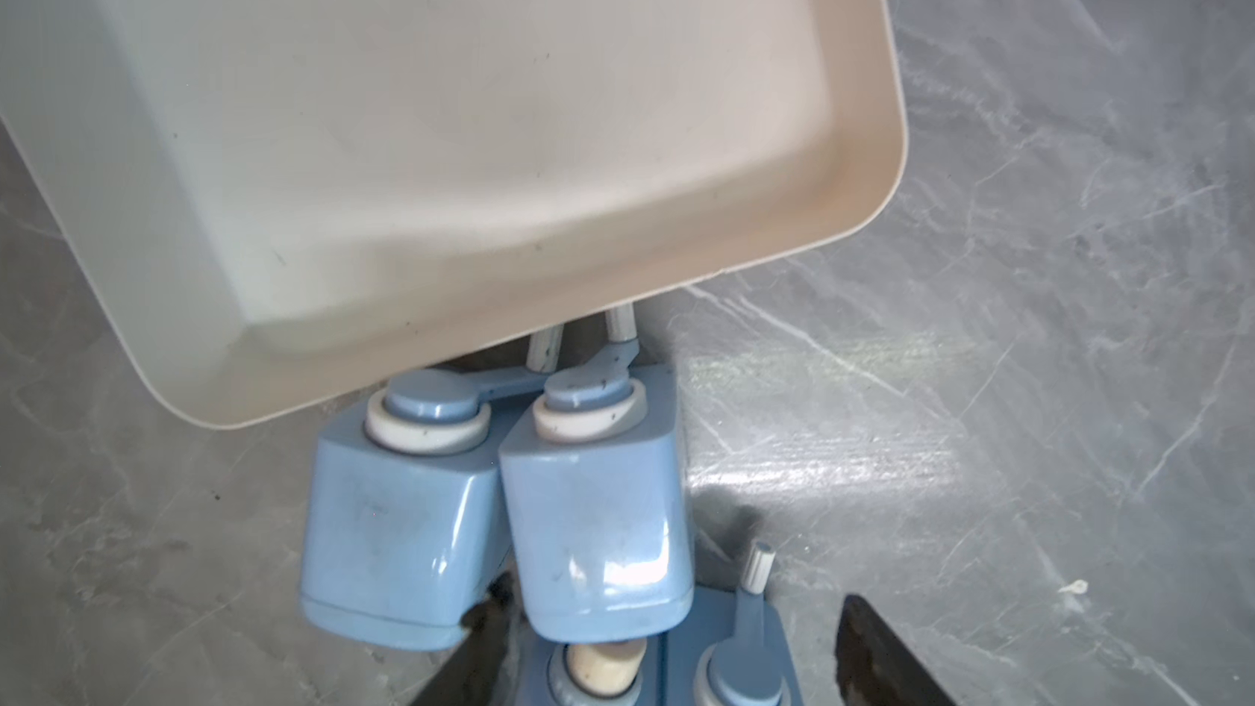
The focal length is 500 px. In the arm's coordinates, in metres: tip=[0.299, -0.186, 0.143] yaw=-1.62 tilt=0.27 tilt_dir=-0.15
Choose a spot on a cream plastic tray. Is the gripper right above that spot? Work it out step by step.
Cream plastic tray: at (394, 131)
Where the gripper would land: (680, 486)
Gap right in the picture ≈ -0.108 m
Gap up in the picture ≈ 0.103 m
Picture right, in the arm's axes = (cos(yaw), sin(yaw)) = (cos(-1.62), sin(-1.62)) = (-0.049, -0.999)
Picture up, in the arm's axes = (-sin(yaw), cos(yaw)) = (0.999, -0.049)
Move = gap right × picture right + gap up × picture up = -0.108 × (-0.049, -0.999) + 0.103 × (0.999, -0.049) = (0.108, 0.103) m
Goal = tip + move = (0.299, -0.186) + (0.108, 0.103) = (0.407, -0.083) m
Distance to move = √(0.108² + 0.103²) = 0.149 m
Lined up (within 0.02 m)? 0.149 ≥ 0.02, so no
